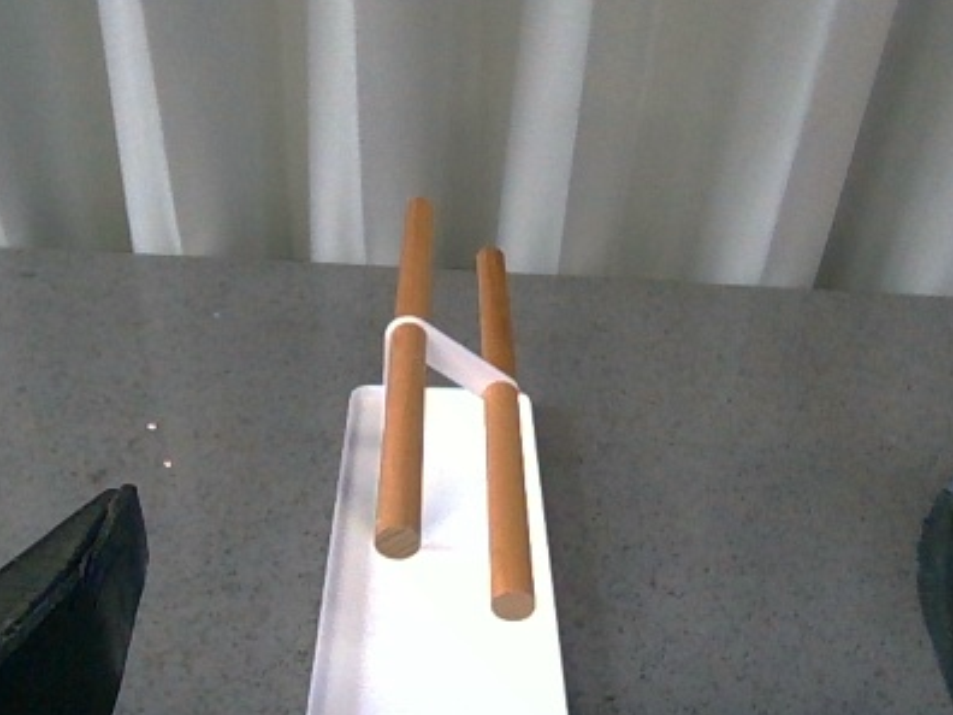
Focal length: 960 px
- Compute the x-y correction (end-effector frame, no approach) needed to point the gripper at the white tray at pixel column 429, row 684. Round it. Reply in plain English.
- The offset is 1cm left and 27cm down.
